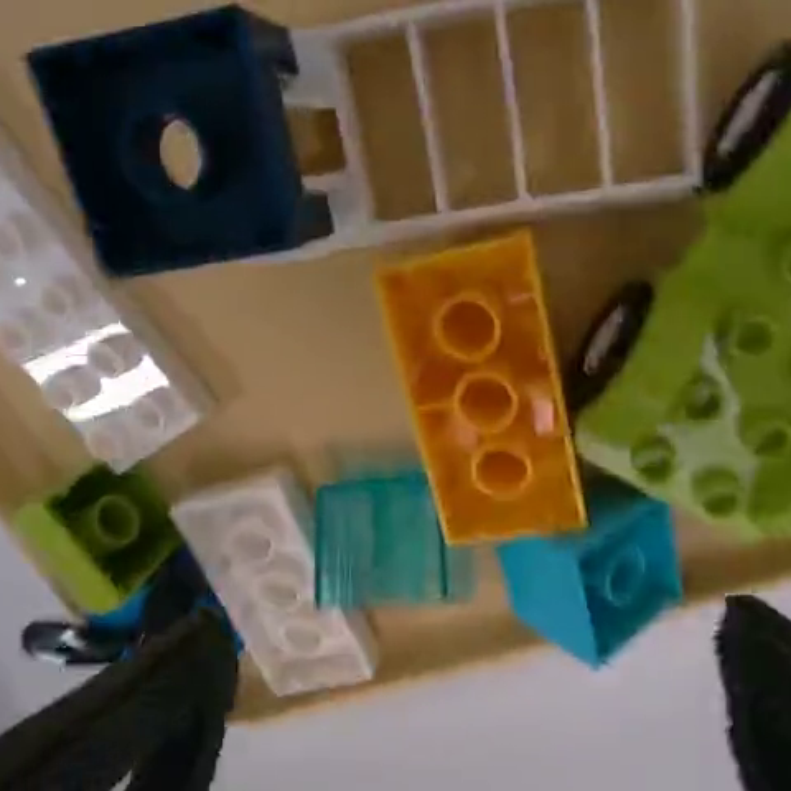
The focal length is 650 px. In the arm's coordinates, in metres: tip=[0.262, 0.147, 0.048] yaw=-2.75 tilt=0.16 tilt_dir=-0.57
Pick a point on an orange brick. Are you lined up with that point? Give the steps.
Orange brick: pixel (486, 396)
Where the gripper would land: (498, 488)
Gap right in the picture ≈ -0.002 m
Gap up in the picture ≈ 0.020 m
Picture right, in the arm's axes = (cos(yaw), sin(yaw)) = (cos(-2.75), sin(-2.75)) = (-0.924, -0.382)
Picture up, in the arm's axes = (-sin(yaw), cos(yaw)) = (0.382, -0.924)
Move = gap right × picture right + gap up × picture up = -0.002 × (-0.924, -0.382) + 0.020 × (0.382, -0.924) = (0.009, -0.018) m
New position = tip + move = (0.262, 0.147) + (0.009, -0.018) = (0.271, 0.129) m
Length of the move = √(0.009² + (-0.018)²) = 0.02012 m
Lined up (within 0.02 m)? 0.02012 ≥ 0.02, so no
